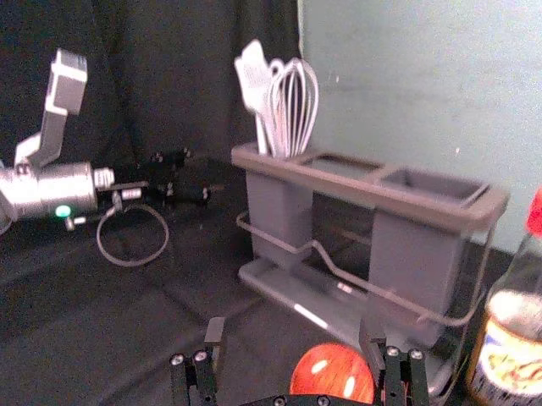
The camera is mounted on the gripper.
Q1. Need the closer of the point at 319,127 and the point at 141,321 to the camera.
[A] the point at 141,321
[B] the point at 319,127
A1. [A]

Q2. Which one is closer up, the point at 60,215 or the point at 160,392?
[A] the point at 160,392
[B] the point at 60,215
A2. [A]

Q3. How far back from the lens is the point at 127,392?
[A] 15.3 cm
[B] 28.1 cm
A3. [B]

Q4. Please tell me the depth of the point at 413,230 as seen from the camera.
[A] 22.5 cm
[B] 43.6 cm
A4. [A]

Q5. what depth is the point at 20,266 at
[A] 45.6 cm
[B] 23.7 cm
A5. [A]

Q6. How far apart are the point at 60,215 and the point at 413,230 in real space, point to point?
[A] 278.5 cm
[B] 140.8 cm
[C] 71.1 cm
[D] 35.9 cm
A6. [D]

